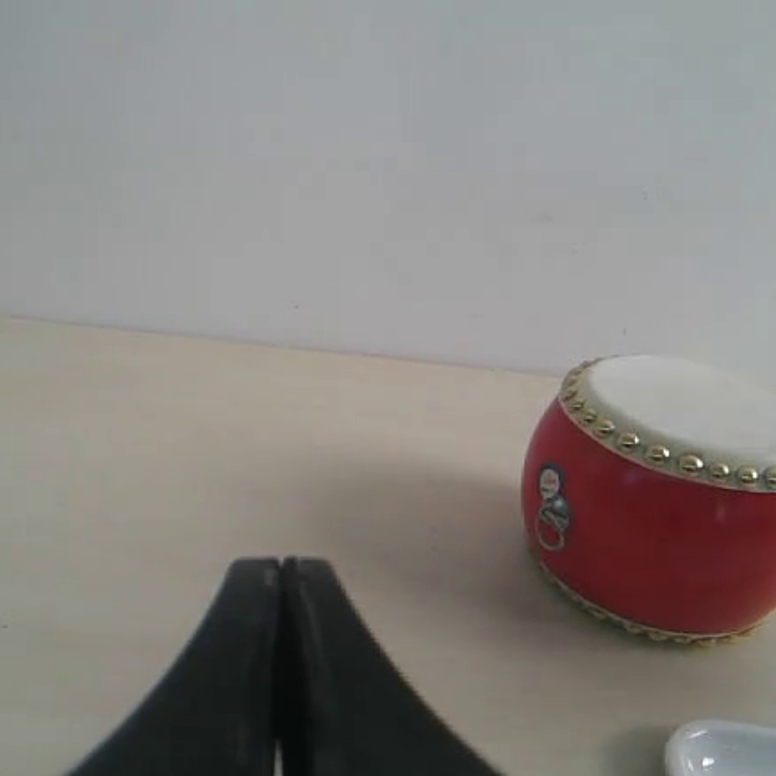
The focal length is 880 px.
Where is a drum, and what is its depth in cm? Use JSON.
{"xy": [678, 480], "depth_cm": 38.9}
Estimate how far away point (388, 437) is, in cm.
59.6
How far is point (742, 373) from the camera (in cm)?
70.4
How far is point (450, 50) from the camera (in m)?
0.60
